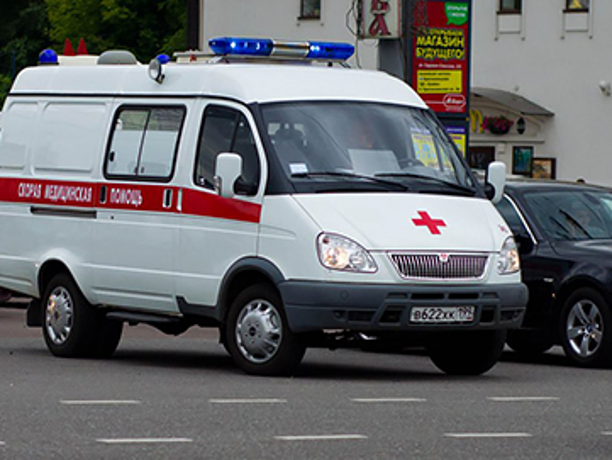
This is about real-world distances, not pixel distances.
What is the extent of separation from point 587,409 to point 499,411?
0.66 m

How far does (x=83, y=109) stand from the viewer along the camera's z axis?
1970 centimetres

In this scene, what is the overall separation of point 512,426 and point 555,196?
24.5 ft

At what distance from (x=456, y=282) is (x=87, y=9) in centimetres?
5763

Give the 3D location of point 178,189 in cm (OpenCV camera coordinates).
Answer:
(-97, -31, 1867)

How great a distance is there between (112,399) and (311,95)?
3846 millimetres

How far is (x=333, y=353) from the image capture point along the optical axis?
69.6 ft

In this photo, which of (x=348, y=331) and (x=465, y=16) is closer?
(x=348, y=331)

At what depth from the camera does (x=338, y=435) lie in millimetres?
13317

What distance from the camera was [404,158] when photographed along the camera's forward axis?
18290mm

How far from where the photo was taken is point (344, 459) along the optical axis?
39.5 ft

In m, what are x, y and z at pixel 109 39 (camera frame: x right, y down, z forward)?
(-6.02, -5.81, 74.65)

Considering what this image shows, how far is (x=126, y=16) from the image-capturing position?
73.9 meters

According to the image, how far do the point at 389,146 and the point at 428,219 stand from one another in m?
0.86

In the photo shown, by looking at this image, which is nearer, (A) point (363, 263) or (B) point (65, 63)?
(A) point (363, 263)

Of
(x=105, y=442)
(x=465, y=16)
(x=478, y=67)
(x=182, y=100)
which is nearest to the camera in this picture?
(x=105, y=442)

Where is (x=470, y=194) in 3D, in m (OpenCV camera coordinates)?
(1.23, -0.27, 18.30)

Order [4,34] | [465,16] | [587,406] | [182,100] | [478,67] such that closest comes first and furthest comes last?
1. [587,406]
2. [182,100]
3. [465,16]
4. [478,67]
5. [4,34]

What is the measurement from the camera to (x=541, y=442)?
1321 centimetres

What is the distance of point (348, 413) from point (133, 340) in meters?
8.70

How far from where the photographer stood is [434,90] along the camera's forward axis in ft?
95.5

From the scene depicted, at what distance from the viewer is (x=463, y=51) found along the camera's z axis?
1148 inches

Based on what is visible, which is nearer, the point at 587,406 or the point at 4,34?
the point at 587,406
